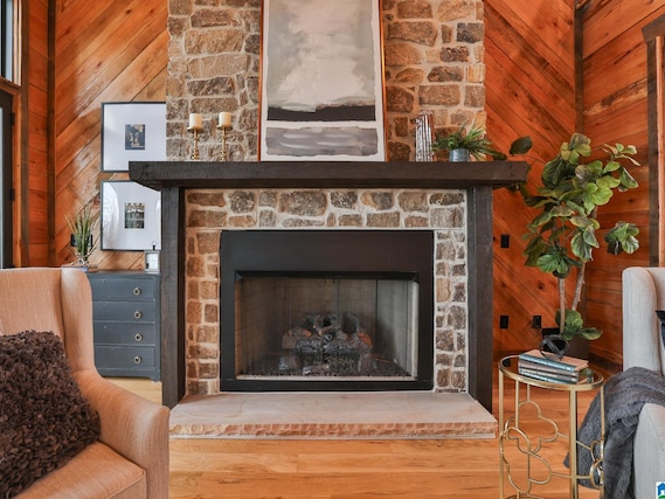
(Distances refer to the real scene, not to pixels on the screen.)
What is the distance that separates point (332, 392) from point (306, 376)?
0.64 ft

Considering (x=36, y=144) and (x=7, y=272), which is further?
(x=36, y=144)

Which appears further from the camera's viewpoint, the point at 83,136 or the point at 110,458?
the point at 83,136

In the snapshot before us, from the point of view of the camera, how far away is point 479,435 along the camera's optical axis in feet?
7.52

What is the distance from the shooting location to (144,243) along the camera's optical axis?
11.7 feet

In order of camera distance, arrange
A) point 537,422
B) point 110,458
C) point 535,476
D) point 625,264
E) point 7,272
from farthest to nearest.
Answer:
point 625,264
point 537,422
point 535,476
point 7,272
point 110,458

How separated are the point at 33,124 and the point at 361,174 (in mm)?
3042

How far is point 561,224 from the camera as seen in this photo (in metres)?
3.13

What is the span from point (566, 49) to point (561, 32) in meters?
0.16

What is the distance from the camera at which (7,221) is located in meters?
3.26

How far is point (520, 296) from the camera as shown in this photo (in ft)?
11.6

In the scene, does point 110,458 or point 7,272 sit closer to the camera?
point 110,458

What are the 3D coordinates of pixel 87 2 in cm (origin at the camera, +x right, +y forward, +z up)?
(-219, 359, 220)

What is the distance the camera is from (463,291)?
8.69 ft

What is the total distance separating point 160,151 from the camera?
3572mm

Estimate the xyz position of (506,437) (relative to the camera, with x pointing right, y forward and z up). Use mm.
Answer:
(737, 1737, -798)

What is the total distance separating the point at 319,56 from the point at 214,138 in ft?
2.81

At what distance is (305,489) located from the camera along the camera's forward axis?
1830mm

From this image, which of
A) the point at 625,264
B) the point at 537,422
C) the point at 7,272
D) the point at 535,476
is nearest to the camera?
the point at 7,272

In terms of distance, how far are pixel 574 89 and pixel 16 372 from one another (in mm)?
4280

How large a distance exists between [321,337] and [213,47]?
6.76 feet

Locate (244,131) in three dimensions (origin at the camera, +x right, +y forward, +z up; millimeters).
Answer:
(-578, 2671, 778)

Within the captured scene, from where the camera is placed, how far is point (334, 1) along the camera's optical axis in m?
2.60
